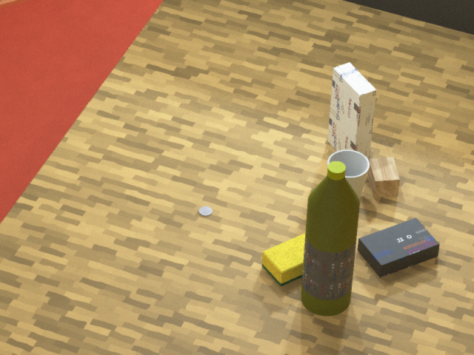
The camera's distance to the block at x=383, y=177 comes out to 3.68 meters.
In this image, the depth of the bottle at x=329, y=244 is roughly 3.35 meters.
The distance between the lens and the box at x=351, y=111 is 3.68 meters.
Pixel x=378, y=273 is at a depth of 3.54 meters.
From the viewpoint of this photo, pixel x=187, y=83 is 3.93 meters away.
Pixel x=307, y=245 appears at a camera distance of 3.38 meters.
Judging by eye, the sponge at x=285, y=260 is 3.51 meters from the camera.
